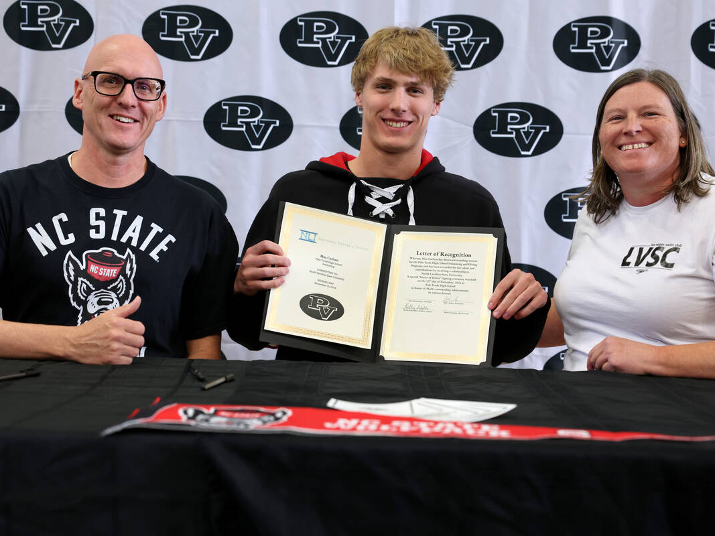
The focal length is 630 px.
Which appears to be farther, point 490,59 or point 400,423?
point 490,59

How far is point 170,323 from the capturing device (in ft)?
6.51

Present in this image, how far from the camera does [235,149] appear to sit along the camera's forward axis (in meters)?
3.02

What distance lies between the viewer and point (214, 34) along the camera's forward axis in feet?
9.83

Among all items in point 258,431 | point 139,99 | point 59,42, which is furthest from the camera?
point 59,42

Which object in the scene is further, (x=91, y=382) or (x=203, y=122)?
(x=203, y=122)

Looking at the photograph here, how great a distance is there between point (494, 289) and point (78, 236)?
124 cm

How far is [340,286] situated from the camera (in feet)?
5.74

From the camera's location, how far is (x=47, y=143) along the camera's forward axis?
299 cm

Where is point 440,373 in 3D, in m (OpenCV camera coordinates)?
(0.19, 0.24, 1.45)

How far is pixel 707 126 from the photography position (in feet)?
9.86

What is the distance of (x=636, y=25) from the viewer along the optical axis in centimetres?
302

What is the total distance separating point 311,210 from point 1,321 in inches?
33.0

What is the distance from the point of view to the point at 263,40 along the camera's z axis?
9.88 ft

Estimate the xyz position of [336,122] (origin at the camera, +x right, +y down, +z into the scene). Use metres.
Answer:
(-0.10, -0.70, 3.03)

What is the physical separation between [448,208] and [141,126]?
3.46 feet

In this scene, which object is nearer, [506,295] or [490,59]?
[506,295]

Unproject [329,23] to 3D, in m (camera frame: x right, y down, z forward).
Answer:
(-0.14, -1.18, 3.02)

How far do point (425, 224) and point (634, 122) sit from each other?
0.72 metres

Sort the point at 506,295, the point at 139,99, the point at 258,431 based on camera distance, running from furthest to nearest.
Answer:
the point at 139,99
the point at 506,295
the point at 258,431

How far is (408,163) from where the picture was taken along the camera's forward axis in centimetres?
219

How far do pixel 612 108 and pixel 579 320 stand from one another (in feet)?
2.29

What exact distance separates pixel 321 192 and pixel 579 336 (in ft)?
3.15
